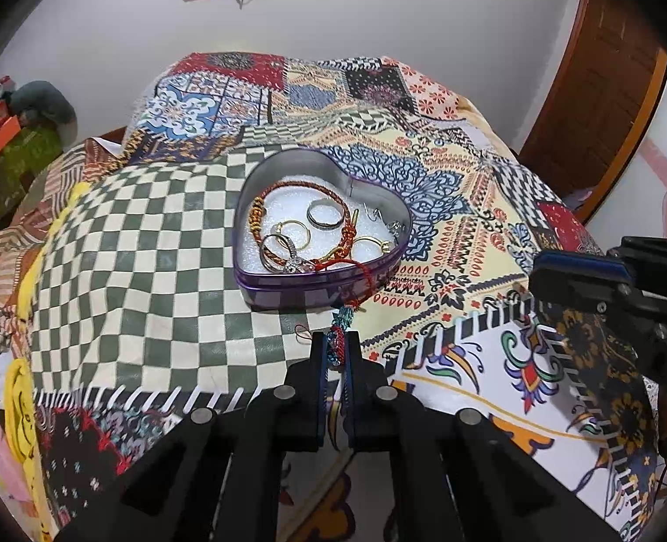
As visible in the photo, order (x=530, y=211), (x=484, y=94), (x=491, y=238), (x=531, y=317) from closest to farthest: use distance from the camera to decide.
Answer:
1. (x=531, y=317)
2. (x=491, y=238)
3. (x=530, y=211)
4. (x=484, y=94)

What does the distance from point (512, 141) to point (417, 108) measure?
1.881 metres

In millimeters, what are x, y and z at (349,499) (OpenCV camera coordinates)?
(6, 89, 77)

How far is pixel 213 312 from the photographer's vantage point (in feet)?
0.438

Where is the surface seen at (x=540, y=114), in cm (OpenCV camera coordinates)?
(151.6, -116.5, 128.3)

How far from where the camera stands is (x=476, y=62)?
1079mm

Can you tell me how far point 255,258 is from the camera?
0.128m

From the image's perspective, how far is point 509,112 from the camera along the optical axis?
1412 mm

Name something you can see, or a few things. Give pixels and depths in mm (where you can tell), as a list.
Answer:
- braided orange bracelet (266,200)
- purple heart tin (266,293): 128 mm
- red bead bracelet (337,346)
- silver ring (324,213)

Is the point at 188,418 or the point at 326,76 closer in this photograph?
the point at 188,418

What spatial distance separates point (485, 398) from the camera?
9.1 centimetres

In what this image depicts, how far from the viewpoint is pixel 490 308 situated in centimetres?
11.8

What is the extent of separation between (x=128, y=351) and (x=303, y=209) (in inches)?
4.87

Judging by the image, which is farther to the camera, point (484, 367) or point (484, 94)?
point (484, 94)

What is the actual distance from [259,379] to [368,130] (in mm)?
271

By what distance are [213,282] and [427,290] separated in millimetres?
119

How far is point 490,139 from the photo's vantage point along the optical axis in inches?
17.91

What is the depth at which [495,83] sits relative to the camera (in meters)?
1.206
